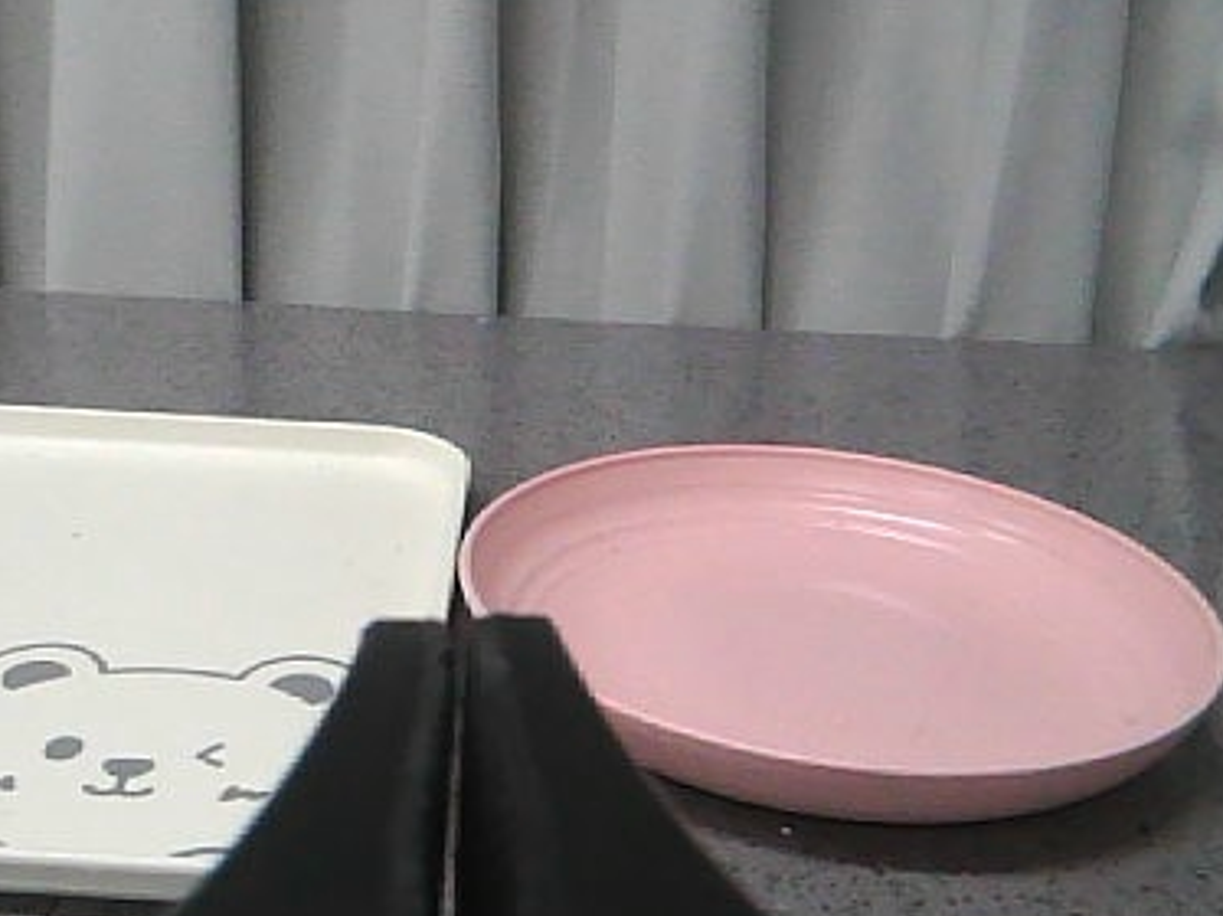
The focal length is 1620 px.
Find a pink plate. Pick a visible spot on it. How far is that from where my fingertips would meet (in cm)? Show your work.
Where the fingertips would meet: pixel (460, 741), depth ≈ 12.0 cm
Pink plate: pixel (845, 636), depth ≈ 45.7 cm
Ahead = object depth − fingertip depth = 45.7 − 12.0 = 33.7 cm
Right of the fingertips ≈ 10.9 cm
Down from the fingertips ≈ 5.4 cm
Straight-line distance = √(ahead² + right² + down²) = √(33.7² + 10.9² + 5.4²) = 35.8 cm
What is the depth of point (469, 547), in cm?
45.5
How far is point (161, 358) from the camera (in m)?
0.719
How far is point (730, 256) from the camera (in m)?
0.790
